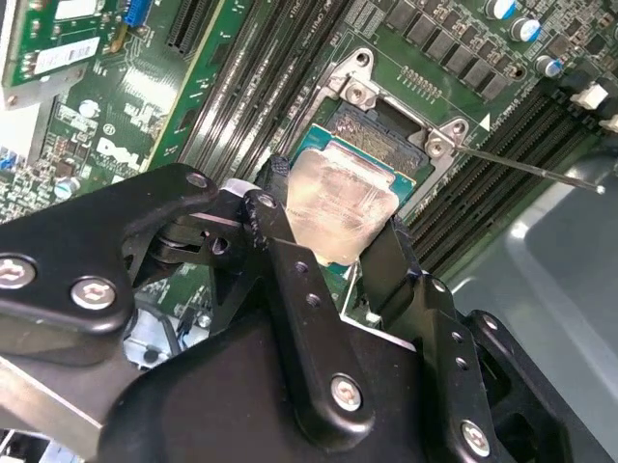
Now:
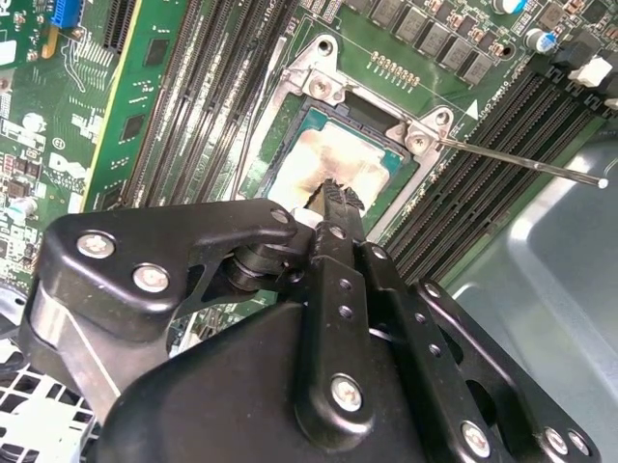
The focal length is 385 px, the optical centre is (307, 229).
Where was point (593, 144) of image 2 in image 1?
[586, 158]
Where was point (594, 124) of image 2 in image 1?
[588, 141]
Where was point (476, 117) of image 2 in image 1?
[488, 128]
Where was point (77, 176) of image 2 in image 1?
[122, 160]
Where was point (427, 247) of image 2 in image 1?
[435, 243]
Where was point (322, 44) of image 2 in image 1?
[359, 56]
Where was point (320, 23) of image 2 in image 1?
[360, 38]
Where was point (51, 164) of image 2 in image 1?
[99, 148]
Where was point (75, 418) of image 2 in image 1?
hidden
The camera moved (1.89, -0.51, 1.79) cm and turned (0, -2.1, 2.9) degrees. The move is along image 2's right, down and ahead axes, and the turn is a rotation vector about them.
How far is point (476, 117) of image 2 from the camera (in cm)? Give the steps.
In image 1: (488, 128)
Lens distortion: small
With the camera's turn undone = (488, 128) rotated by (0, 2.1, -2.9) degrees = (500, 117)
Shift in x = 500 − 476 = 24 px
Pixels from centre = 500 − 307 = 193 px
Depth = (focal length × move right − pixels from centre × move ahead) / shift = (385 × 1.89 − 193 × 1.79) / 24 = (727.65 − 345.47) / 24 = 382.18 / 24 = 15.9 cm
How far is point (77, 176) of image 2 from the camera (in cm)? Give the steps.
In image 1: (122, 160)
Lens distortion: small
With the camera's turn undone = (122, 160) rotated by (0, 2.1, -2.9) degrees = (136, 170)
Shift in x = 136 − 77 = 59 px
Pixels from centre = 136 − 307 = -171 px
Depth = (focal length × move right − pixels from centre × move ahead) / shift = (385 × 1.89 − (-171) × 1.79) / 59 = (727.65 − (-306.09)) / 59 = 1033.74 / 59 = 17.5 cm
